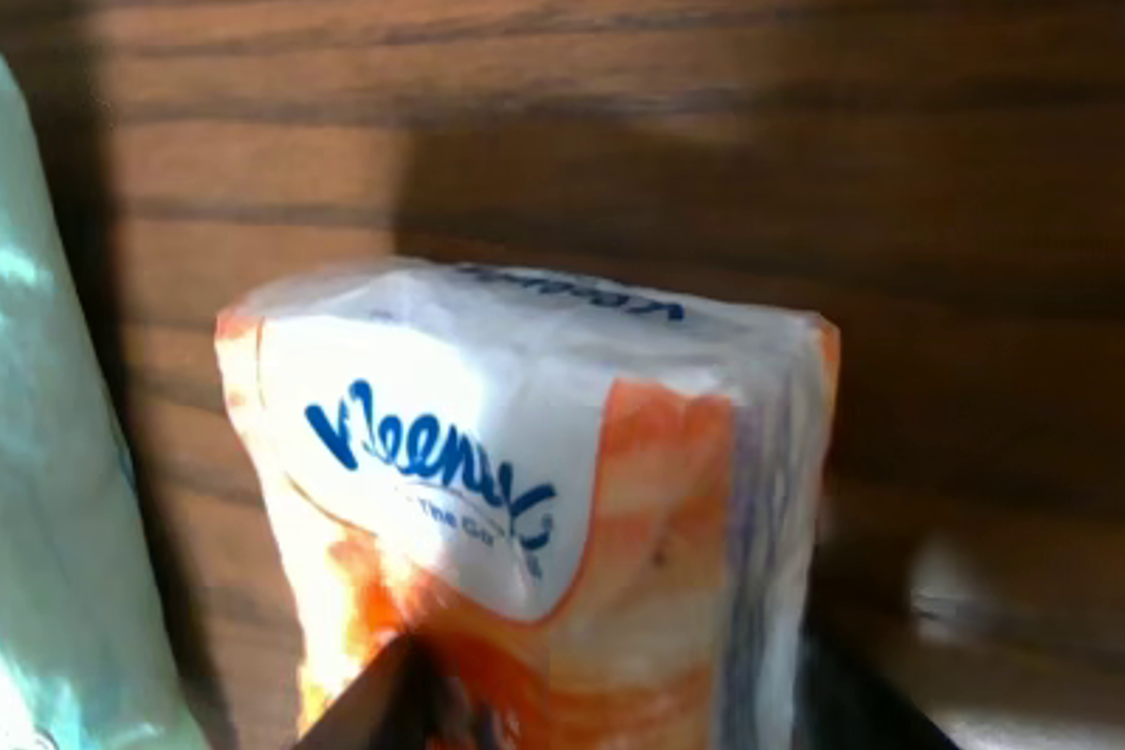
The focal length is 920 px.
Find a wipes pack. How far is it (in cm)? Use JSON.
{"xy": [534, 438], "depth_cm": 6.9}
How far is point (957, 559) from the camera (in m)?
0.086
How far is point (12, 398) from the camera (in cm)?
11.6
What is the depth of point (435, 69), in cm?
9.6
